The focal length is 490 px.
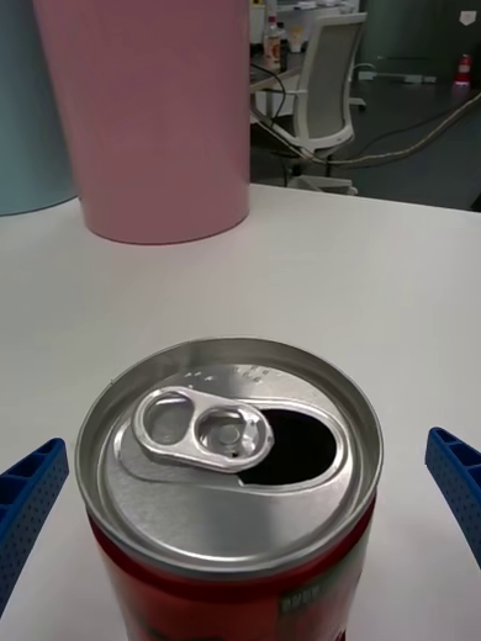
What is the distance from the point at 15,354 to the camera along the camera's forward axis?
0.888 feet

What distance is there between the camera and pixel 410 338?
10.73 inches

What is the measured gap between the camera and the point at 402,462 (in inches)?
7.94

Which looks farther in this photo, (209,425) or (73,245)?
(73,245)

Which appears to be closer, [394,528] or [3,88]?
[394,528]

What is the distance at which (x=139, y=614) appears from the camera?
7.6cm

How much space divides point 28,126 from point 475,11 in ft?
21.649

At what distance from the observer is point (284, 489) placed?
7.6cm

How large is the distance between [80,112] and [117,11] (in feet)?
0.241

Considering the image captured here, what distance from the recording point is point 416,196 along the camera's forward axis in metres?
2.847

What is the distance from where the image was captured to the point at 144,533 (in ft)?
0.232

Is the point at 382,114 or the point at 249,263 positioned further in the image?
the point at 382,114

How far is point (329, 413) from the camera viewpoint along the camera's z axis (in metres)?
0.088

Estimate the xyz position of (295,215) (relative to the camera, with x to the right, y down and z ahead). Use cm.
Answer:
(4.8, -9.3, 42.6)

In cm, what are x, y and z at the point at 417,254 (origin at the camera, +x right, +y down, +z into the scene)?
(13.2, -4.9, 35.8)

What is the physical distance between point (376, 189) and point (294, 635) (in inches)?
122.68

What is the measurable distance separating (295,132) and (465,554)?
228.8cm

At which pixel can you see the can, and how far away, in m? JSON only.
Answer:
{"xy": [233, 506], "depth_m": 0.074}
